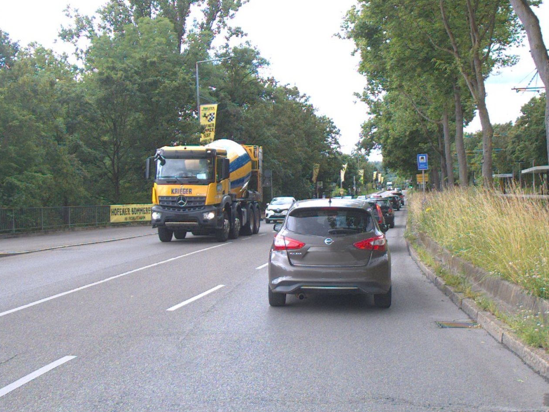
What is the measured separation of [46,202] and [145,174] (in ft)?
42.3

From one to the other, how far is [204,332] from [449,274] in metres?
5.66

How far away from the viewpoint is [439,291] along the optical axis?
1170 cm

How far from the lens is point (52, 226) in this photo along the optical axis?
110 ft

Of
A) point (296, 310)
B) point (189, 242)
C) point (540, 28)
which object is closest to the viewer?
point (296, 310)

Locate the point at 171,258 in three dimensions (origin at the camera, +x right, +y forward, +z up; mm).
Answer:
(-2647, 18340, -1285)

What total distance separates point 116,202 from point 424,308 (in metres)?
36.6

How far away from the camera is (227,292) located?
11.7 m

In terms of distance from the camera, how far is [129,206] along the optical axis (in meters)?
39.5

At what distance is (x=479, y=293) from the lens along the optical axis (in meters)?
10.1

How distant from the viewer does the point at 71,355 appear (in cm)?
698

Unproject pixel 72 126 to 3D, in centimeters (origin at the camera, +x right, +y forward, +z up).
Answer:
(-1135, 3995, 428)

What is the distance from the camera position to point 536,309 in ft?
26.3

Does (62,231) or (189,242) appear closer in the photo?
(189,242)

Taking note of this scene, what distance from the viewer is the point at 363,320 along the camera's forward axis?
9.02 metres

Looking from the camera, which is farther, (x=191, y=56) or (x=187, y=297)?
(x=191, y=56)

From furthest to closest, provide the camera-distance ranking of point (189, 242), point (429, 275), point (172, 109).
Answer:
point (172, 109) → point (189, 242) → point (429, 275)

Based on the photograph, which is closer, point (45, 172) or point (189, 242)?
point (189, 242)

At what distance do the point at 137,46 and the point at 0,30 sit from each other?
14950 millimetres

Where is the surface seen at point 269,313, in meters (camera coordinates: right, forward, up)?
(-0.08, 9.58, -1.39)

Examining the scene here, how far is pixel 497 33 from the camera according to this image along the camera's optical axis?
20.8 metres

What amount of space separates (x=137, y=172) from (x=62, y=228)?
1792 centimetres

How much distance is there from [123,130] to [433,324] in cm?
3668
